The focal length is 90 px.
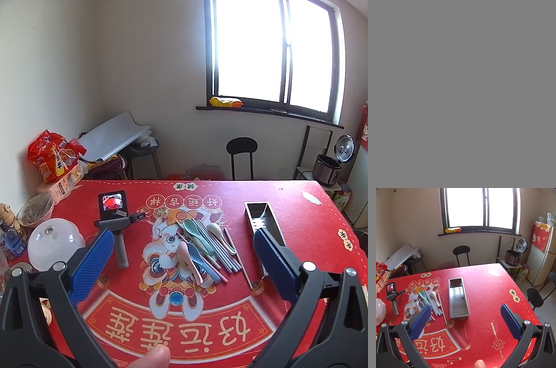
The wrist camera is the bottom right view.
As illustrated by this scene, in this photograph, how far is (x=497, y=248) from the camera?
1.503 meters

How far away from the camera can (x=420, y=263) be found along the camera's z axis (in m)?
1.361

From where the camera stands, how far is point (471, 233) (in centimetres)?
125.0

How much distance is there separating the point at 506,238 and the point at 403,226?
184.9 centimetres

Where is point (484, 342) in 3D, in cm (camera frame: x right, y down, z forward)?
(8.6, 29.8, 30.5)

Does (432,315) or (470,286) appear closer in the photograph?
(432,315)

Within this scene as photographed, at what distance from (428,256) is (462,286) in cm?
111.0

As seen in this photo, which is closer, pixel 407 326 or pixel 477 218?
pixel 407 326

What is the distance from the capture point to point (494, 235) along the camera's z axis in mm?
1318

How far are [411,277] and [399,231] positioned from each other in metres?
1.011

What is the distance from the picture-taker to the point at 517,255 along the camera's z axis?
128.2 cm

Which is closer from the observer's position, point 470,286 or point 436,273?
point 470,286

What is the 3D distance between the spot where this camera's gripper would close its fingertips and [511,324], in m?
0.075

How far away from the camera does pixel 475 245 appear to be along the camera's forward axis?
139.8cm

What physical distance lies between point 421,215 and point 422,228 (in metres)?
0.223

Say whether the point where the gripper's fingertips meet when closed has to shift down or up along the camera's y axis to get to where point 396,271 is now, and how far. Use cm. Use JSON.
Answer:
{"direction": "up", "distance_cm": 12.5}

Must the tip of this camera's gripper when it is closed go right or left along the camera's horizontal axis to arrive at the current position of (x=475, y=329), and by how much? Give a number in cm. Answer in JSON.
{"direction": "right", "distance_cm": 5.0}

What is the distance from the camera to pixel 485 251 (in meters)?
1.511

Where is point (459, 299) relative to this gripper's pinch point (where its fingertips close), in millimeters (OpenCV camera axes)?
(-39, 91, 379)

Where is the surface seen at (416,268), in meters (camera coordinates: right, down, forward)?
(-0.934, -0.178, 1.398)

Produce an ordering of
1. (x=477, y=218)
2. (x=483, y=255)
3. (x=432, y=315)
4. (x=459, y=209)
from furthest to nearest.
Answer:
(x=483, y=255) > (x=477, y=218) > (x=459, y=209) > (x=432, y=315)

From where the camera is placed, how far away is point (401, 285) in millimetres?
617

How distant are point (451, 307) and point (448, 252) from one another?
45.57 inches

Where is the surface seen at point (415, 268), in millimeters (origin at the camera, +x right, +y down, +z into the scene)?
(-941, -183, 1392)

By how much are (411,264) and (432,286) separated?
2.496ft

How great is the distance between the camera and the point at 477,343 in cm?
30.4

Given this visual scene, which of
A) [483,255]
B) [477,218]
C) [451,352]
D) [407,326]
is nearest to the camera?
[407,326]
